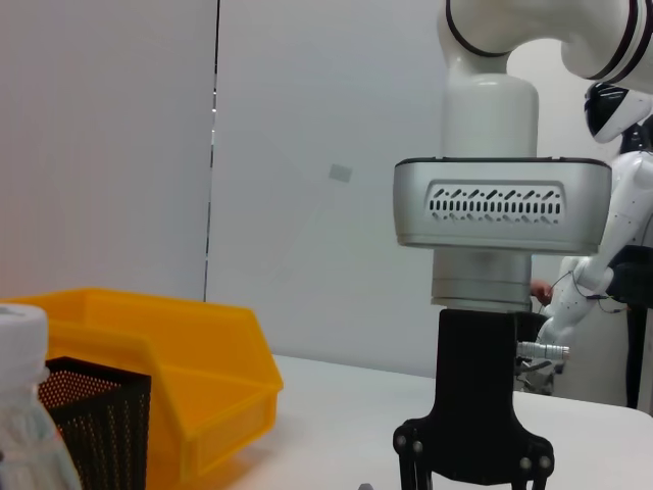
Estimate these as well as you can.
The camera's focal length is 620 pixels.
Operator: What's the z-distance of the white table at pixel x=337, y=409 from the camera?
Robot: around 65.6 cm
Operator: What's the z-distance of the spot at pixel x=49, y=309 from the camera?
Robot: around 54.5 cm
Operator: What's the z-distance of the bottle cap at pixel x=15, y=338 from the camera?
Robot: around 16.4 cm
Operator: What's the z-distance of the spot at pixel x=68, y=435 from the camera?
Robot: around 30.4 cm
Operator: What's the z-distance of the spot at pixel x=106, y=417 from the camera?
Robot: around 32.6 cm
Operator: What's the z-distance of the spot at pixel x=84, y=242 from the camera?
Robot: around 67.2 cm
